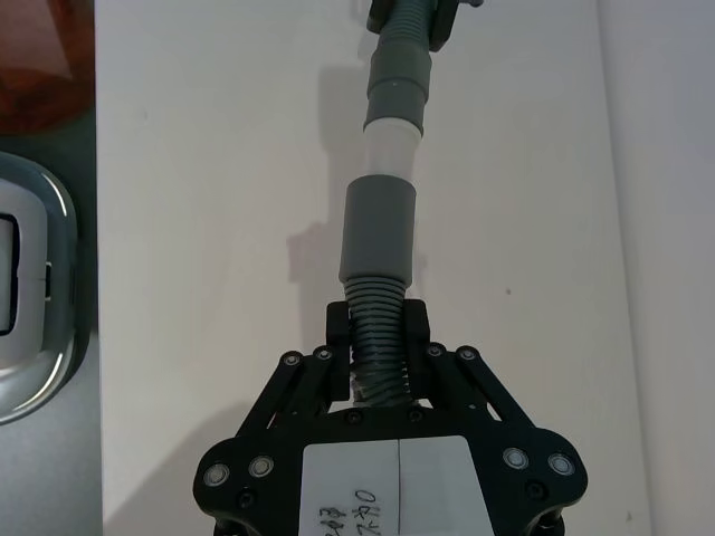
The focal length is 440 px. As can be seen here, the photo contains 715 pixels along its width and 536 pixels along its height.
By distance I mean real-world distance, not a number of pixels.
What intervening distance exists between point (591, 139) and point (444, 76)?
5.63 inches

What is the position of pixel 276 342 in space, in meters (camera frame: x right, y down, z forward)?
(-0.056, 0.053, 0.314)

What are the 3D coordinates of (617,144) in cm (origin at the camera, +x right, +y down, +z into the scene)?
(23.4, -11.1, 38.9)

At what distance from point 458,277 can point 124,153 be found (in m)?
0.26

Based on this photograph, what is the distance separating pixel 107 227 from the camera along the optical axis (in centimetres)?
29.9

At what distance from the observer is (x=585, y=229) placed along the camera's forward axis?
1.216ft

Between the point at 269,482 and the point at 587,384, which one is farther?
the point at 587,384

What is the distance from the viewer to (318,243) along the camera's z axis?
0.33m

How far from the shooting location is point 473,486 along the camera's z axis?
10.0 cm

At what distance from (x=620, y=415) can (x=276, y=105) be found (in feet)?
1.21

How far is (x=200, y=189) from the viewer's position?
315mm

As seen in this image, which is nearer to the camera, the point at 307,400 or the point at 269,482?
the point at 269,482

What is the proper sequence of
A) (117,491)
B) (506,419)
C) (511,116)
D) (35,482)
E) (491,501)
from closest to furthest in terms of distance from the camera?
(491,501) → (506,419) → (117,491) → (511,116) → (35,482)

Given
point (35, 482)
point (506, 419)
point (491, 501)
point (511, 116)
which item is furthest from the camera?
point (35, 482)

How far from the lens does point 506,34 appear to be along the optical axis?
0.38 metres

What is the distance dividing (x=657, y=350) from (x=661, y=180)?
15.2 centimetres

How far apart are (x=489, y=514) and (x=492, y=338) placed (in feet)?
0.86

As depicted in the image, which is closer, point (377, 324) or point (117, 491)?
point (377, 324)

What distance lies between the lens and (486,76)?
372 millimetres

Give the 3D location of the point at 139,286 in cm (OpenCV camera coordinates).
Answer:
(-14.6, 1.2, 29.6)

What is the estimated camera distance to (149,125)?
0.32 meters

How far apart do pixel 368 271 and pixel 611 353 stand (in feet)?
0.95

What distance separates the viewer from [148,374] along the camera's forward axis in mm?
289
